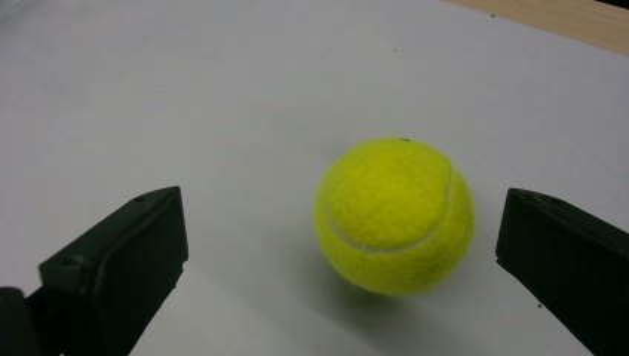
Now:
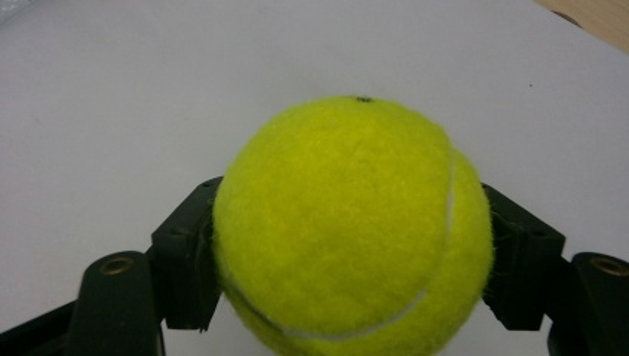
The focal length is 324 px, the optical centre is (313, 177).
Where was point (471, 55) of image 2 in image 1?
[338, 38]
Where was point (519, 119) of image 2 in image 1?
[388, 80]
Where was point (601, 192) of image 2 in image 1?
[475, 126]
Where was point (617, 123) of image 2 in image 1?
[480, 67]
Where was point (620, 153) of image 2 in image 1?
[487, 91]
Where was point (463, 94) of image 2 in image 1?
[333, 70]
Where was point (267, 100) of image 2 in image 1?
[151, 109]
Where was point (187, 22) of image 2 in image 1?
[79, 62]
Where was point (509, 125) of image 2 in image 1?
[379, 87]
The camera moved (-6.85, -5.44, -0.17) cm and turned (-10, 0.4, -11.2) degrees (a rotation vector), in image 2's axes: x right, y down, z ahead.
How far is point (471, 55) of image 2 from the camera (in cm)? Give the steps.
Same point in image 1: (338, 38)
Lens distortion: small
With the camera's turn undone = (338, 38) rotated by (10, -0.4, 11.2) degrees = (373, -26)
Disparity in x = 373 − 471 = -98 px
Pixels from centre = 373 − 313 = 60 px
Depth = (focal length × move right − pixels from centre × move ahead) / disparity = (324 × (-6.85) − 60 × (-0.17)) / (-98) = (-2219.4 − (-10.2)) / (-98) = -2209.2 / (-98) = 22.5 cm
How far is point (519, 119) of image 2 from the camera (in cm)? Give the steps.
Same point in image 1: (388, 80)
Lens distortion: small
With the camera's turn undone = (388, 80) rotated by (10, -0.4, 11.2) degrees = (415, 33)
Disparity in x = 415 − 519 = -104 px
Pixels from centre = 415 − 313 = 102 px
Depth = (focal length × move right − pixels from centre × move ahead) / disparity = (324 × (-6.85) − 102 × (-0.17)) / (-104) = (-2219.4 − (-17.34)) / (-104) = -2202.06 / (-104) = 21.2 cm
